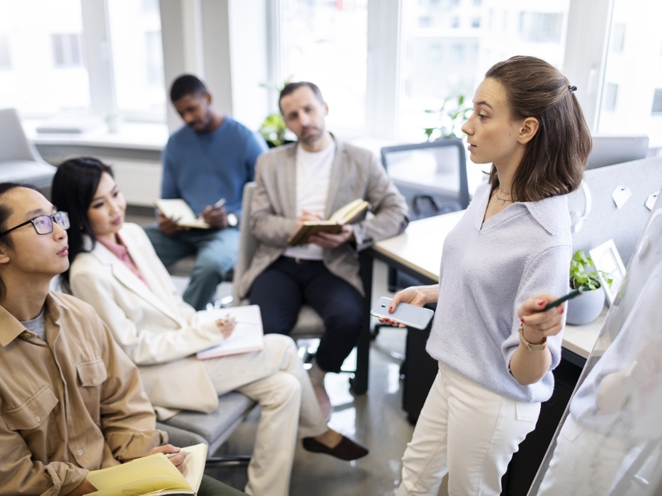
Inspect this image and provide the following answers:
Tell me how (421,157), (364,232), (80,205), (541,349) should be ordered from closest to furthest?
(541,349) < (80,205) < (364,232) < (421,157)

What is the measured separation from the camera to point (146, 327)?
207 centimetres

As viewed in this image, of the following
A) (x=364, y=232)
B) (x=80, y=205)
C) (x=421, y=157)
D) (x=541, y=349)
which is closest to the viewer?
(x=541, y=349)

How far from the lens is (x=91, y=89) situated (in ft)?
17.7

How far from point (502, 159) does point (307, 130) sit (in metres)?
1.34

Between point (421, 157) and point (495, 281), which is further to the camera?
point (421, 157)

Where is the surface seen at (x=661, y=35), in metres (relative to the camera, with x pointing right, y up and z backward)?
(1.61, 1.03, -3.14)

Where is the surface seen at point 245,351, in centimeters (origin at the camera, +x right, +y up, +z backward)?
(-28, -34, -207)

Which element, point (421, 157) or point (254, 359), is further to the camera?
point (421, 157)

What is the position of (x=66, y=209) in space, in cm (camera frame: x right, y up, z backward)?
(-84, 12, -202)

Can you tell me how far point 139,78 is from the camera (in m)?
5.34

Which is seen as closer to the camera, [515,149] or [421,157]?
[515,149]

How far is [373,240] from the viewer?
98.4 inches

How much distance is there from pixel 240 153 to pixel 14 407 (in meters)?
2.10

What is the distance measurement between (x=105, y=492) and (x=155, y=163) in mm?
3868

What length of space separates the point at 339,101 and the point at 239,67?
75 centimetres

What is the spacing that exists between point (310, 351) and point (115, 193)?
4.27ft

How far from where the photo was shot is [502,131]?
1323mm

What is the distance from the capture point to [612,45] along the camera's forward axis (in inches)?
131

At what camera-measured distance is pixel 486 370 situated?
1.41m

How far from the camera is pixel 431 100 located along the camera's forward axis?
434 cm

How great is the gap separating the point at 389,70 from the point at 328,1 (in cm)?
65

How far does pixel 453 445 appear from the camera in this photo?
1469mm
